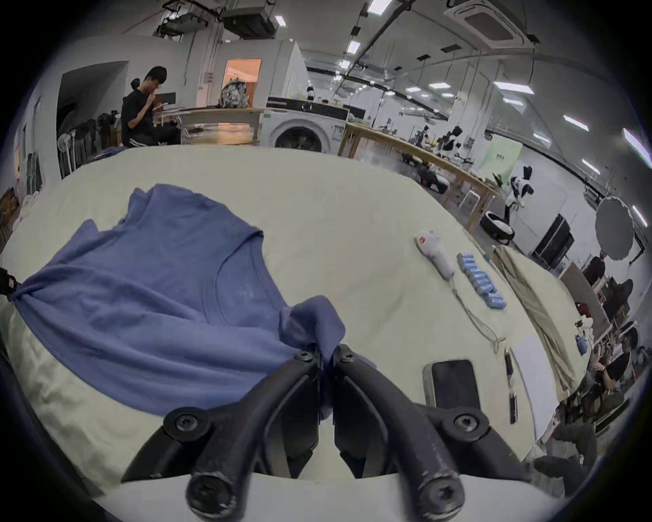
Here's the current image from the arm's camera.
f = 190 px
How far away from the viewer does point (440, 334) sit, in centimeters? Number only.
23.3
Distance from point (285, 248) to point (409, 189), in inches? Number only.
26.7
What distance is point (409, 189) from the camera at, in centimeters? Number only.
74.3
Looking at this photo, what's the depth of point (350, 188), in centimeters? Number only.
55.3
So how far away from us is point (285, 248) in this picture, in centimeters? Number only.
29.5
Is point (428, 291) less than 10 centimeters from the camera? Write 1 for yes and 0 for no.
0
